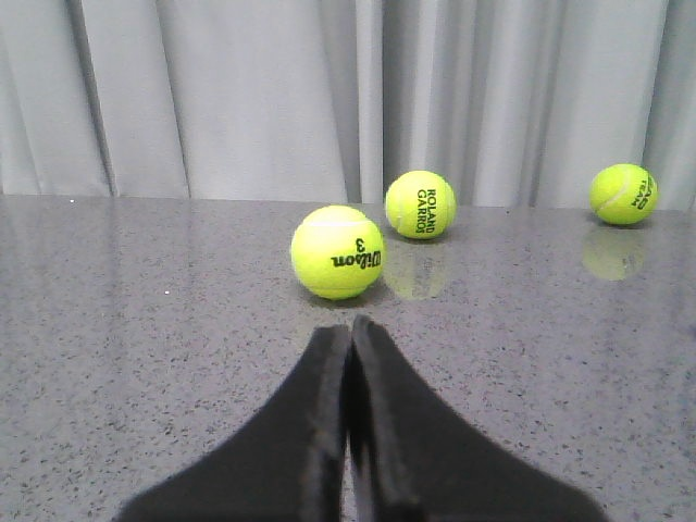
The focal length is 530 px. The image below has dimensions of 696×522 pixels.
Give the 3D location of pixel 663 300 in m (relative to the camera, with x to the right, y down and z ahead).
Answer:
(0.235, 0.048, 0.402)

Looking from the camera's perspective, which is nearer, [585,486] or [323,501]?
[323,501]

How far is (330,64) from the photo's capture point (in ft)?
2.078

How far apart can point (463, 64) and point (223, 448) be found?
63.1 cm

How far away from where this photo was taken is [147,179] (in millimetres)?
674

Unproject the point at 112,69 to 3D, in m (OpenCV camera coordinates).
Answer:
(-0.274, -0.195, 0.623)

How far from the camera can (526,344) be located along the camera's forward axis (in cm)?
33.9

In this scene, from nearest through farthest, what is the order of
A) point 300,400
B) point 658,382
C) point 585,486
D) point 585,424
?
1. point 300,400
2. point 585,486
3. point 585,424
4. point 658,382

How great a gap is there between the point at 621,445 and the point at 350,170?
0.480 meters

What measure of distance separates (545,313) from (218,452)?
13.81 inches

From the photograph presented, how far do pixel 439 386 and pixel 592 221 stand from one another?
0.393m

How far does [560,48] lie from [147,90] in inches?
19.16

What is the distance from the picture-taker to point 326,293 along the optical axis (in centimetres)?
37.7

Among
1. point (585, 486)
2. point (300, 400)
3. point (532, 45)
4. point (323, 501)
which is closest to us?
point (323, 501)

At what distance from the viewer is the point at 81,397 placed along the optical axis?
28.2 centimetres

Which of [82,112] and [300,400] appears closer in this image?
[300,400]

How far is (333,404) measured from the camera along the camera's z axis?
0.085m

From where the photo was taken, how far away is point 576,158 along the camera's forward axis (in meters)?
0.647

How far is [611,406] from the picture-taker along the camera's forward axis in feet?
0.913

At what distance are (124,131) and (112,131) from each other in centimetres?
1.4

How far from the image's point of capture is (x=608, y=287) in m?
0.426

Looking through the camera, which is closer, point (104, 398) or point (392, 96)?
point (104, 398)

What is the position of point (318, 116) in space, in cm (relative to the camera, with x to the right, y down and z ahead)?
(-3.7, -14.4, 64.1)
